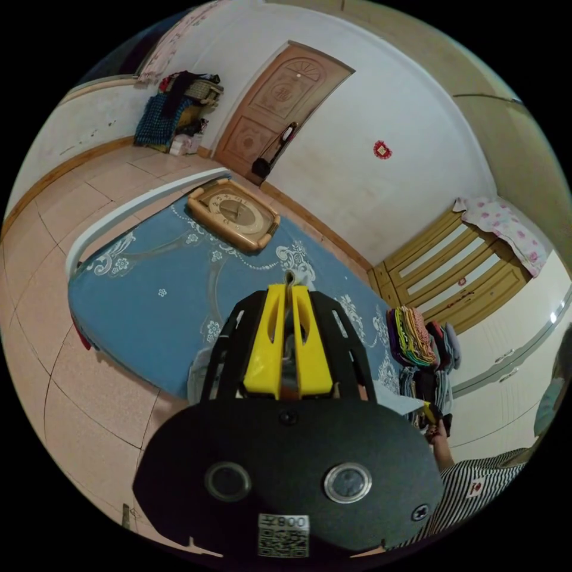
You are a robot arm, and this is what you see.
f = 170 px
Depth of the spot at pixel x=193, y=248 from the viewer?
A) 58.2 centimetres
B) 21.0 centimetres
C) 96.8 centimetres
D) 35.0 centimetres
A) 58.2 centimetres
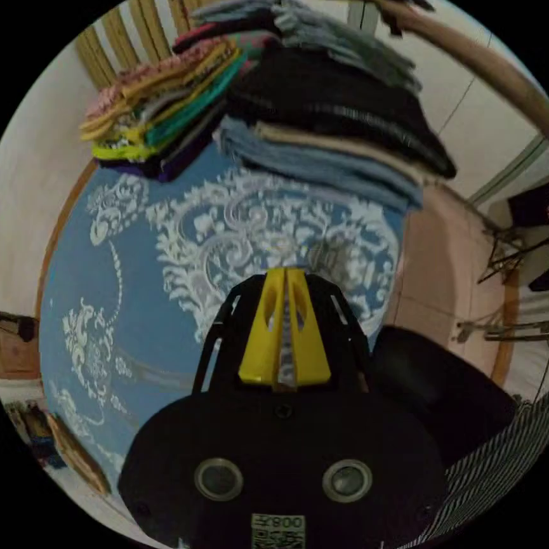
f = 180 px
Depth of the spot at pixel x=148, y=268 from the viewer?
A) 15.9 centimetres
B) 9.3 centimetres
A) 15.9 centimetres
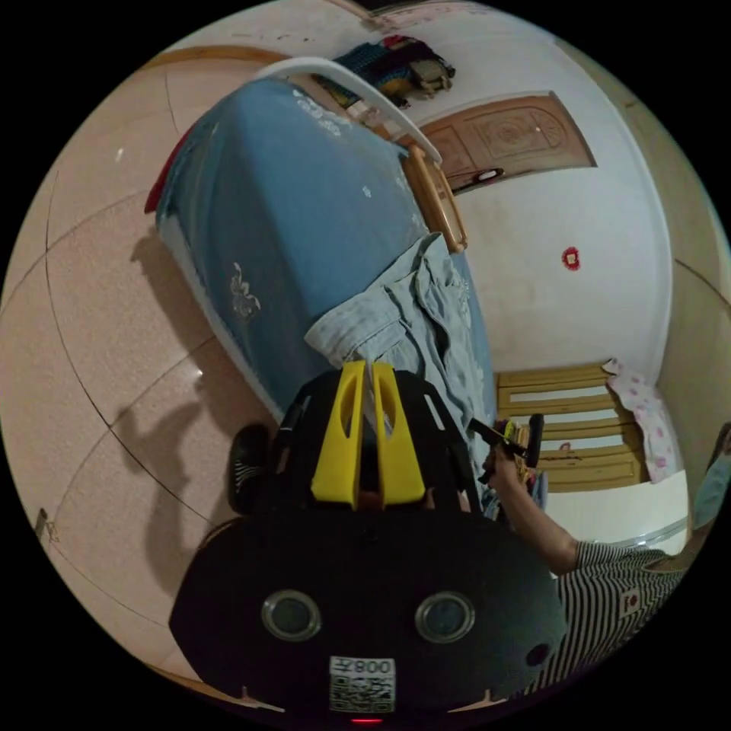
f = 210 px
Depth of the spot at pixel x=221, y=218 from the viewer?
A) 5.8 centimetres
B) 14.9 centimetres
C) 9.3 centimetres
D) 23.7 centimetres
D) 23.7 centimetres
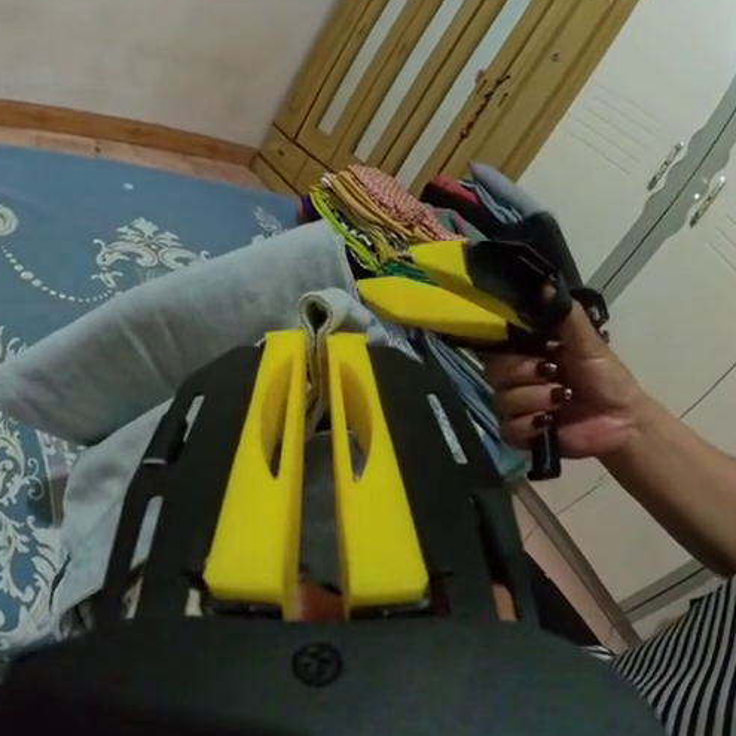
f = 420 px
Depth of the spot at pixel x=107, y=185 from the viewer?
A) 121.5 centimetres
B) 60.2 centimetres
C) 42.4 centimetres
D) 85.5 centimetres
D) 85.5 centimetres
